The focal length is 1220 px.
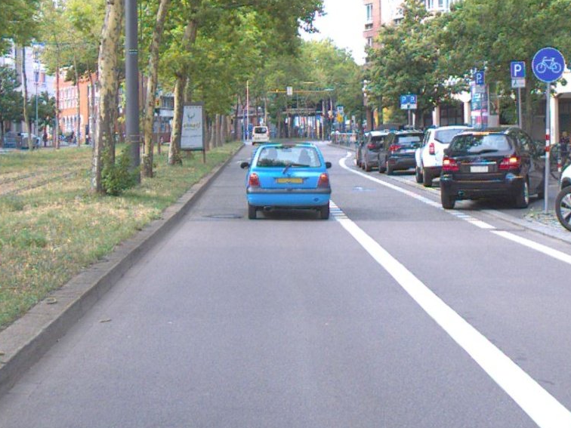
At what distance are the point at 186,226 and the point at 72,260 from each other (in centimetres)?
817

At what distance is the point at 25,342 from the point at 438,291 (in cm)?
518

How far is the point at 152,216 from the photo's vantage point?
20317mm

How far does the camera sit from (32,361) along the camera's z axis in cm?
795

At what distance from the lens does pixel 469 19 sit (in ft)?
119

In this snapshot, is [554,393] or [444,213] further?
[444,213]

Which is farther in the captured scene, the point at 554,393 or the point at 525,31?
the point at 525,31

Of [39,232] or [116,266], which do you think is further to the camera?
[39,232]

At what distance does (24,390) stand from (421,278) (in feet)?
21.6

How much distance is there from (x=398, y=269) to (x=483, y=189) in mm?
11124

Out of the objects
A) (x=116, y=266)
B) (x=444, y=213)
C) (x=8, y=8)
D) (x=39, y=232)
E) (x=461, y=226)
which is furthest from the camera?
(x=8, y=8)

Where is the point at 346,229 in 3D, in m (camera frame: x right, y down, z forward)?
(1.01, 0.23, 20.36)

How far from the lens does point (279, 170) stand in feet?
72.7

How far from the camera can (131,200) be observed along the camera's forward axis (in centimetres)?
2382

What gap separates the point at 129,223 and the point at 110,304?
719 centimetres

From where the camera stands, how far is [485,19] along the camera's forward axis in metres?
36.5

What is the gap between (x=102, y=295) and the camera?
11.4m

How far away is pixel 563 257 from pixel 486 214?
8.06m

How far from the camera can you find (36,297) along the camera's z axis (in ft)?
32.3

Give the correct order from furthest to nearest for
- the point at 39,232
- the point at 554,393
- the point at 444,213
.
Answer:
1. the point at 444,213
2. the point at 39,232
3. the point at 554,393

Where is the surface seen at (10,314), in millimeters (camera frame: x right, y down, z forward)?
(-2002, 693, 8970)

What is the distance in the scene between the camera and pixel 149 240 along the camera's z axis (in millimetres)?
16225

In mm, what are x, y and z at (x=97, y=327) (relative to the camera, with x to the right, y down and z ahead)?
(-1470, 842, 9613)
